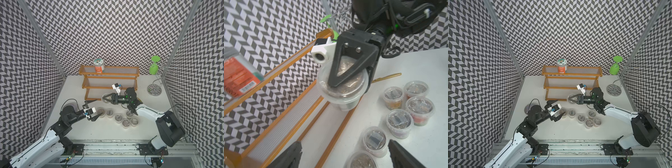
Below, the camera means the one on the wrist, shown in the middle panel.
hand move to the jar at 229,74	Left: 24.1 centimetres / up: 2.2 centimetres / forward: 13.7 centimetres
